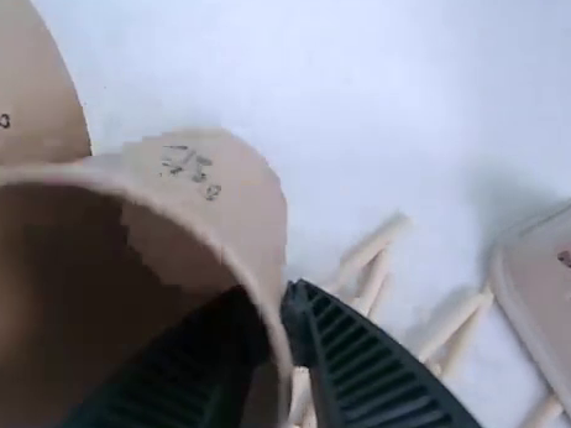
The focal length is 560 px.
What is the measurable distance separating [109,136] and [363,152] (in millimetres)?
94

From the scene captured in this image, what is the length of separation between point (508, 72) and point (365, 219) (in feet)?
0.336

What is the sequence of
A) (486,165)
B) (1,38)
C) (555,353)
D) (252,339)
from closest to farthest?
(252,339) → (1,38) → (555,353) → (486,165)

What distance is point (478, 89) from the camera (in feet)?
0.786

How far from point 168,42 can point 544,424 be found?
197 millimetres

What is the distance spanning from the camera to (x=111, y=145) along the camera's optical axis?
19.7cm

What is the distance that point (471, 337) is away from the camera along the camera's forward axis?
0.660 feet

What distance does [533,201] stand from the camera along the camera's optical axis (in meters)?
0.227

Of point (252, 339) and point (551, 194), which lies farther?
point (551, 194)

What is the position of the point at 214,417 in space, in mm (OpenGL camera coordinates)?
(-12, -35, -95)

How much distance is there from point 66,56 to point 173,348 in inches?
5.41

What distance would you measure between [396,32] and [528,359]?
0.144 m

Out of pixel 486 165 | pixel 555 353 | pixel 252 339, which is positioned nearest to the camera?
pixel 252 339

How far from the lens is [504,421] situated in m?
0.194

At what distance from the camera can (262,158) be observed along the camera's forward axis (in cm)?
20.4

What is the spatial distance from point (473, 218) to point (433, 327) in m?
0.048

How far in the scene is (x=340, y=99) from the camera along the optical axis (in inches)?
8.79

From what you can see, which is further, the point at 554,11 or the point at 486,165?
the point at 554,11

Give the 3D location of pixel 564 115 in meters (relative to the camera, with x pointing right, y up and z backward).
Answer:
(0.124, 0.044, -0.245)

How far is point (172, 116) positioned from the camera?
20.6 cm

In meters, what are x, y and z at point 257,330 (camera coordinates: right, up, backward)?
(-0.006, -0.026, -0.125)

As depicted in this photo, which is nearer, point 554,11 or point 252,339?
point 252,339

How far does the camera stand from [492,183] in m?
0.225
